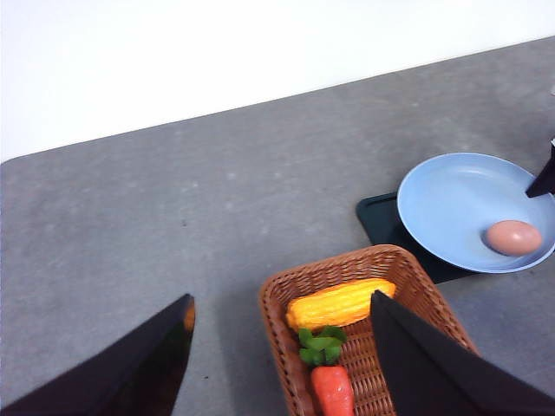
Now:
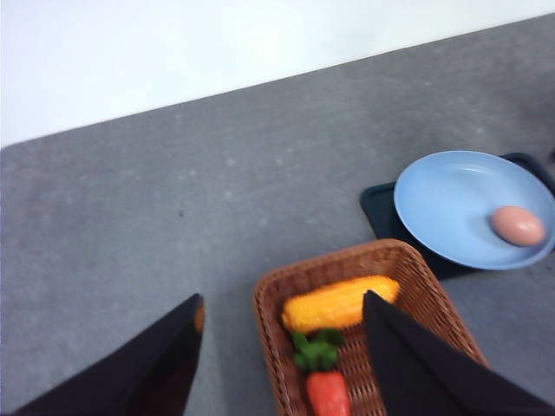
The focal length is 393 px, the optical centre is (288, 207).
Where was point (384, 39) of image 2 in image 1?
[374, 64]
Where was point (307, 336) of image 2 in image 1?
[312, 333]
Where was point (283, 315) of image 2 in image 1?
[287, 315]
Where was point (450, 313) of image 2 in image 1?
[444, 310]
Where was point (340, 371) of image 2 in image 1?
[342, 366]
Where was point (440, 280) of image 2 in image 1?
[434, 281]
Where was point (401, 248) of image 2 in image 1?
[398, 252]
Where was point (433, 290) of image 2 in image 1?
[428, 290]
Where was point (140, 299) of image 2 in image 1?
[146, 303]
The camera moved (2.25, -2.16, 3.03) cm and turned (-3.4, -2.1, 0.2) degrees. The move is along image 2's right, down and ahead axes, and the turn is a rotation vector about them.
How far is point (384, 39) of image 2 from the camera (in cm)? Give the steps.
Same point in image 1: (374, 64)
Lens distortion: small
Corrected for the turn = (374, 64) rotated by (3.4, 2.1, -0.2) degrees = (391, 35)
Shift in x = 391 - 384 = 7 px, too small to triangulate
Depth by eye ≈ 82.3 cm
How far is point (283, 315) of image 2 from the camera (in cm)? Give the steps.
Same point in image 1: (287, 315)
Lens distortion: small
Corrected for the turn = (287, 315) rotated by (3.4, 2.1, -0.2) degrees = (302, 290)
Shift in y = 290 - 315 = -25 px
Pixels from centre = 290 - 207 = 83 px
Depth = (focal length × move down - pixels from centre × move ahead) / shift = (393 × (-2.16) - 83 × 3.03) / (-25) = (-848.88 - 251.49) / (-25) = -1100.37 / (-25) = 44.0 cm
